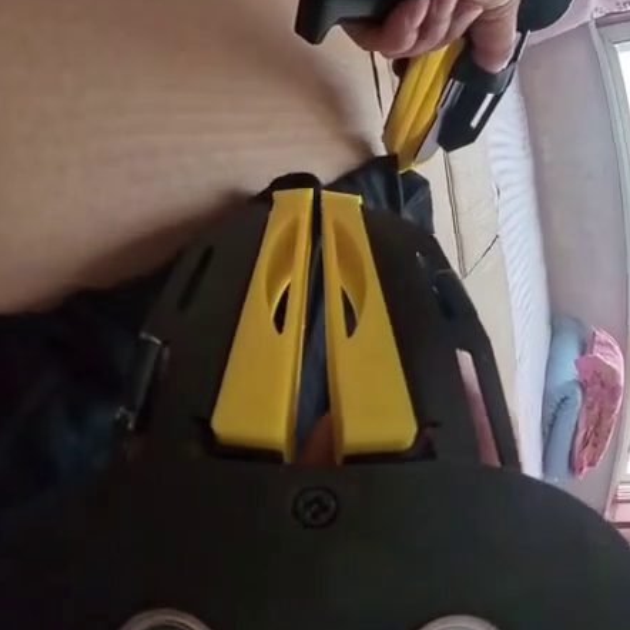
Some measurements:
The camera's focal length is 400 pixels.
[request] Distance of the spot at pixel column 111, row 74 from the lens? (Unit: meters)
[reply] about 0.145 m
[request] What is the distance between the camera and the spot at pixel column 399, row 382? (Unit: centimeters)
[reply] about 7.3 cm
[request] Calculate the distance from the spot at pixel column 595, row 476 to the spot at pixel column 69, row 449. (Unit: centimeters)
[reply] about 294.3 cm
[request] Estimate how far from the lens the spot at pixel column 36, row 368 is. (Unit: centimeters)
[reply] about 12.4 cm
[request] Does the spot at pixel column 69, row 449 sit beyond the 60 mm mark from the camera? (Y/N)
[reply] Y
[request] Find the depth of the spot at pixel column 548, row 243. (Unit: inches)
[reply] about 73.2 in
